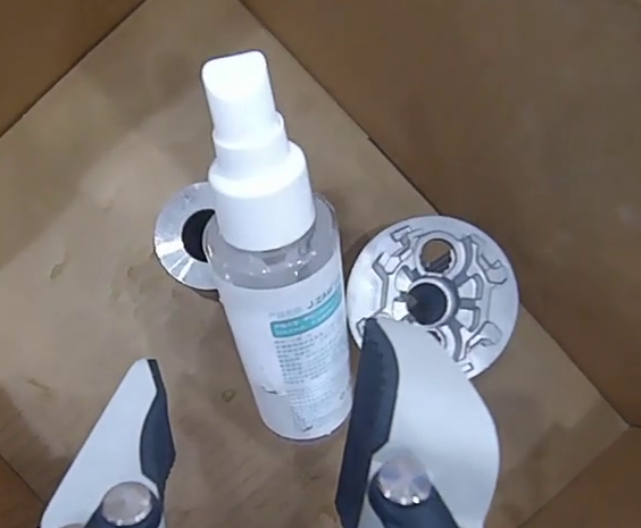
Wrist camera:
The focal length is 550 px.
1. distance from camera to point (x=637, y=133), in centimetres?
12.9 centimetres
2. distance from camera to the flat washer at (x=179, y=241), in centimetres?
19.4 centimetres
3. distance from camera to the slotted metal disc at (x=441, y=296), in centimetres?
19.9 centimetres
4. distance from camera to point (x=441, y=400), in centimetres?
9.7 centimetres
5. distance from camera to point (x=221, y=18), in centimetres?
25.8 centimetres
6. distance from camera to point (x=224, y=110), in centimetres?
12.9 centimetres
